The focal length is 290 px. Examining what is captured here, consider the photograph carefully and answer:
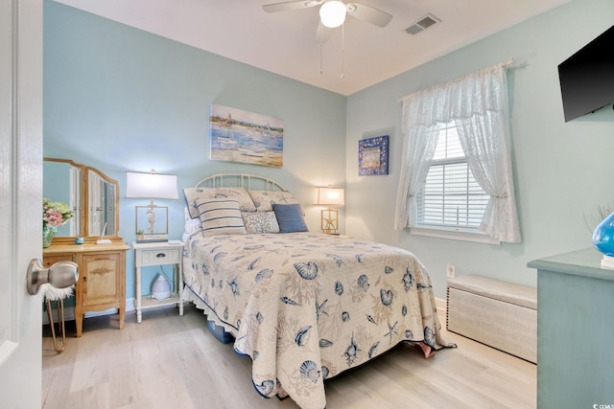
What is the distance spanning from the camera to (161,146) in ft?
9.96

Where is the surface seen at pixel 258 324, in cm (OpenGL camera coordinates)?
(-25, -62, -149)

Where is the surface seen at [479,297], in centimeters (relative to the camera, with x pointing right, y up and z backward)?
(144, -78, -242)

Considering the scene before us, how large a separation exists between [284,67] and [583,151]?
3.10 meters

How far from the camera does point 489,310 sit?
2.33 m

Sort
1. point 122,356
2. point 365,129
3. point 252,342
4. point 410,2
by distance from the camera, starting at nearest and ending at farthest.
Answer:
point 252,342 → point 122,356 → point 410,2 → point 365,129

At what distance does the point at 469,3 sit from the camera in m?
2.42

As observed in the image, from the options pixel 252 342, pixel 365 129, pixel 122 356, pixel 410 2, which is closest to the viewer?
pixel 252 342

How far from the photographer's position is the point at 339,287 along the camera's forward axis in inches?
67.2

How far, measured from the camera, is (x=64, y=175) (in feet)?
8.44

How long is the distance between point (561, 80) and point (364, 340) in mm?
2429

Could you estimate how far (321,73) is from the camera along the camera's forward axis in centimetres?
377

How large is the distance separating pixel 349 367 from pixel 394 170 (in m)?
2.61

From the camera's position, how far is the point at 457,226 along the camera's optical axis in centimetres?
309

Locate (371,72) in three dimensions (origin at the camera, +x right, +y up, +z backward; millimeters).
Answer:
(830, 1697, -3695)

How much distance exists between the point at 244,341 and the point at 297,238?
1251 millimetres

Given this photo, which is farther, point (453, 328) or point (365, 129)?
point (365, 129)

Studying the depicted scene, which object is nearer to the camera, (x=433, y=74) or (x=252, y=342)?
(x=252, y=342)

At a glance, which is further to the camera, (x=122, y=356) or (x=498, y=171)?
(x=498, y=171)

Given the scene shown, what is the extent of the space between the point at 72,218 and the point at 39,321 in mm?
2537

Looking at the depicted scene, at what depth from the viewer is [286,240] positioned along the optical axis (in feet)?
8.25

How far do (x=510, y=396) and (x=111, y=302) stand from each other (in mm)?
2936

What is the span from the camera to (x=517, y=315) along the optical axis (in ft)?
7.17
